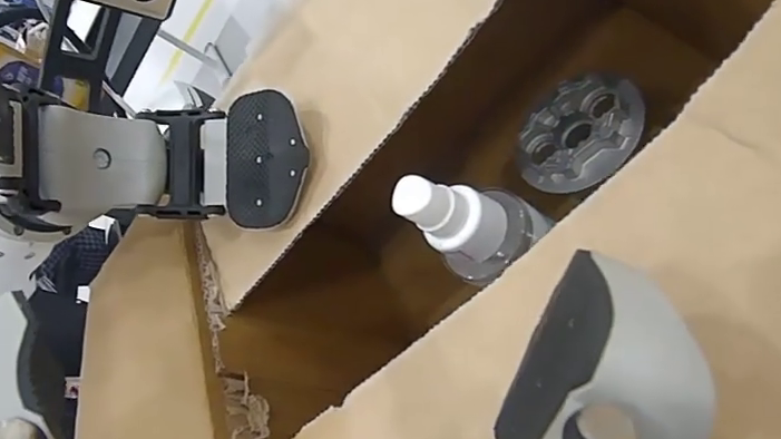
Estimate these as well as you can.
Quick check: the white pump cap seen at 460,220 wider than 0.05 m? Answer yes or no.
No
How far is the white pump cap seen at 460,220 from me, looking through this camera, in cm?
19.1 cm
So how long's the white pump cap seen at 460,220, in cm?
4.3 cm
